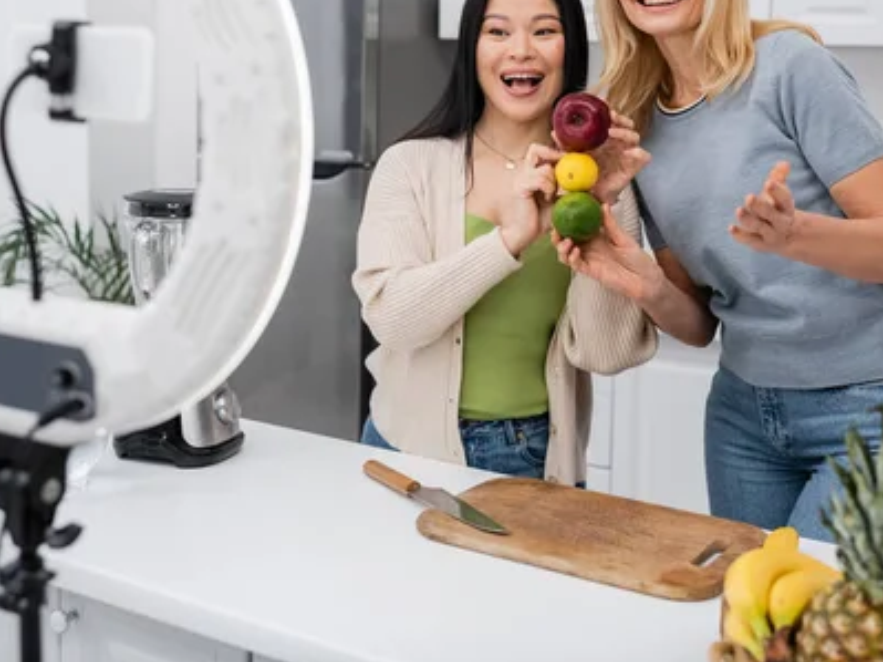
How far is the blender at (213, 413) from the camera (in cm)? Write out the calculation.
Edges: (188, 189), (178, 467)
True size ≈ 36.9 cm
Size in pixels = √((188 − 178)² + (467 − 189)²) = 278 px
Focal length ≈ 1240 px
Distance = focal length × true size / size in pixels = 1240 × 36.9 / 278 = 164.6 cm
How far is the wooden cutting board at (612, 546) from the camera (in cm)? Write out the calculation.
Edges: (417, 515), (723, 581)
True size ≈ 34.5 cm
Size in pixels = √((723 − 417)² + (581 − 515)²) = 313 px
Distance = focal length × true size / size in pixels = 1240 × 34.5 / 313 = 136.7 cm
